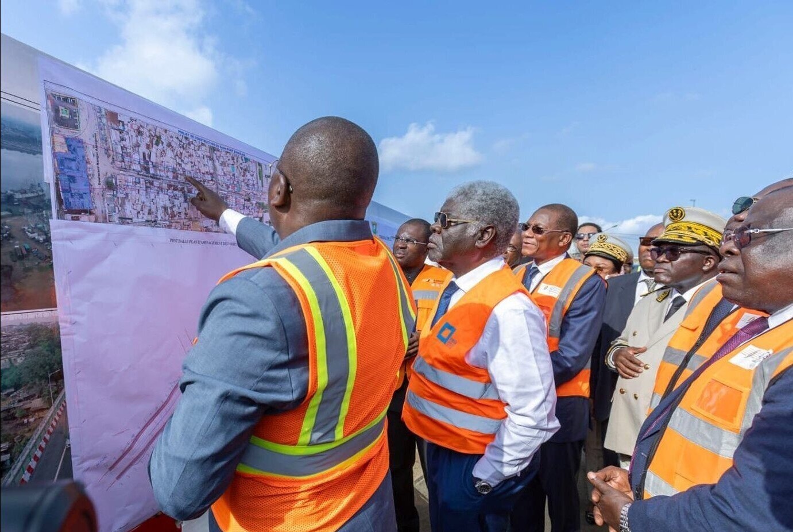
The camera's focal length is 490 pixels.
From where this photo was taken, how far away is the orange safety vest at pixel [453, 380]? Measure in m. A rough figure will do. Roughly 1.48 m from the viewpoint.
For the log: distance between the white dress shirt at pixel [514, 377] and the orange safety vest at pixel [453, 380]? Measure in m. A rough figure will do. It comes to 0.20 m.
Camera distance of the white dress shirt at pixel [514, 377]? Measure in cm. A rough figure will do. Somewhere near 135 cm.
